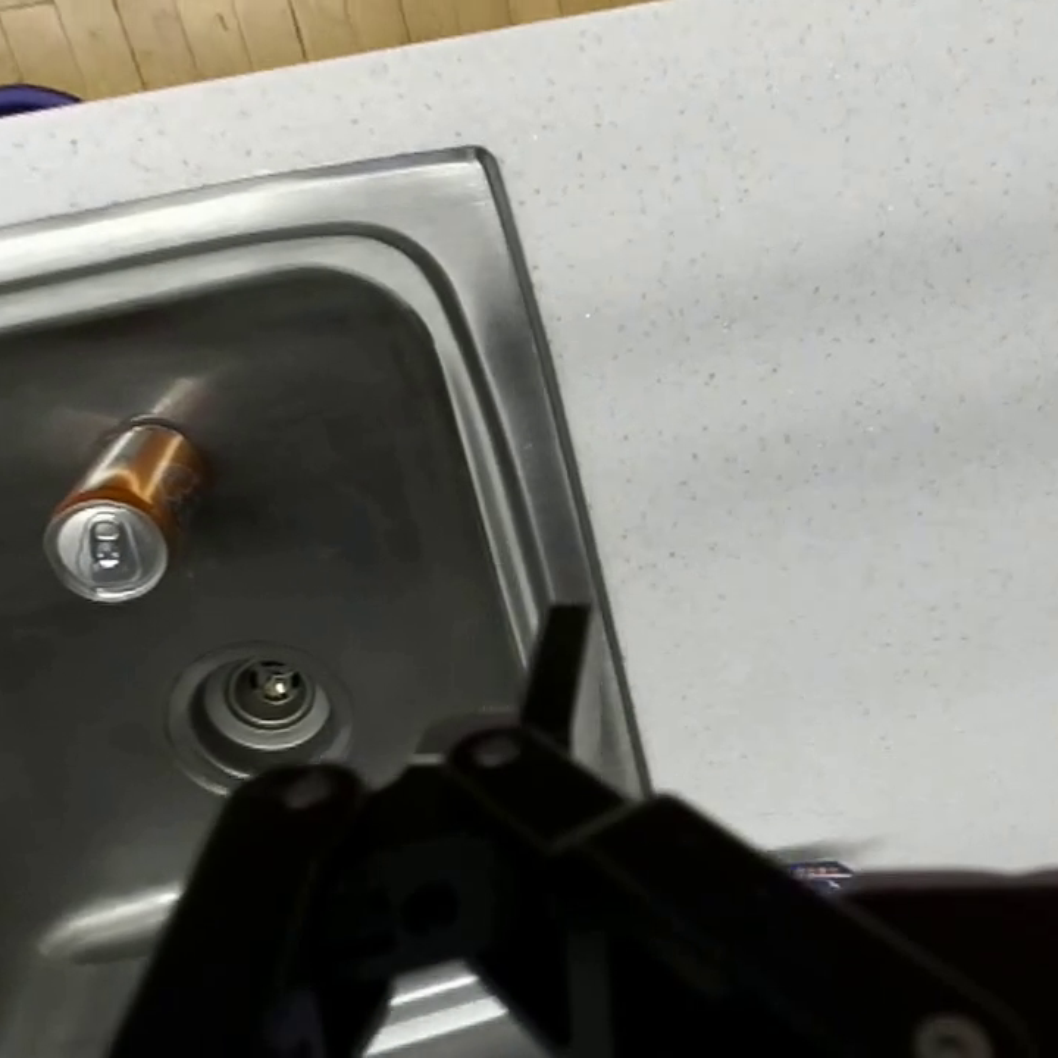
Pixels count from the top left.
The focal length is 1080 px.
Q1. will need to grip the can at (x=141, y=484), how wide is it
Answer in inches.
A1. It's about 2.1 inches across.

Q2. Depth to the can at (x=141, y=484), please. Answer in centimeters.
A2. Its depth is about 54.7 centimeters.

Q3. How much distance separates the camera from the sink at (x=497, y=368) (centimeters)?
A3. I'd say 49.7 centimeters.

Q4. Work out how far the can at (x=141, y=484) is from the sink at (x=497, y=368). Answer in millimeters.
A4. About 202 millimeters, straight-line.

